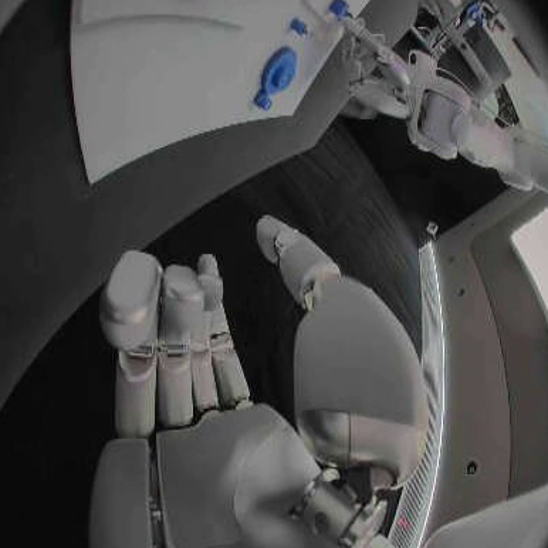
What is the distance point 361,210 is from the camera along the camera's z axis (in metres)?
1.74

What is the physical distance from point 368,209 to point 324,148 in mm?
681

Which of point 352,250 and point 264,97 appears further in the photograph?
point 352,250

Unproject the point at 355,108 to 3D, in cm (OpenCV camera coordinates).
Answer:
(61.9, -98.2, 117.4)

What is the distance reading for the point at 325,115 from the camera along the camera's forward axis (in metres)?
0.59

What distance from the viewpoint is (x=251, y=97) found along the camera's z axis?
9.05 inches

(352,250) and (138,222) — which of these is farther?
(352,250)

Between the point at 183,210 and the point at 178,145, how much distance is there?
0.14 m

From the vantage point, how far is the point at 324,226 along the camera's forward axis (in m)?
1.37

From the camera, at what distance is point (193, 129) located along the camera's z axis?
194 millimetres

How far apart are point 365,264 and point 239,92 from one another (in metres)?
1.48

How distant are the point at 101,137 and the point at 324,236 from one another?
4.367 feet

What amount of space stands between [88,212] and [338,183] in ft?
6.19

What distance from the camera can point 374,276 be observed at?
146.3cm

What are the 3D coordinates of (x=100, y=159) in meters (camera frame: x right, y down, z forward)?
(-0.148, -0.086, 0.113)

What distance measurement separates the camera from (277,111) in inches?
12.59

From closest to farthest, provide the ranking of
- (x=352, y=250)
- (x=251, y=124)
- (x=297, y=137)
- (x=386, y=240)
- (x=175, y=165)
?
(x=175, y=165), (x=251, y=124), (x=297, y=137), (x=352, y=250), (x=386, y=240)

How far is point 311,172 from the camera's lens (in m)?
1.57

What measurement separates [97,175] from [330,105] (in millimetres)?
648

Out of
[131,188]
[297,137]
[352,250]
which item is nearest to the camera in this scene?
[131,188]

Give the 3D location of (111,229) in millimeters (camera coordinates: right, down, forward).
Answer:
(-211, -53, 192)

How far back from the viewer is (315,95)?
0.40 m

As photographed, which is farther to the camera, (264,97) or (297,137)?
(297,137)
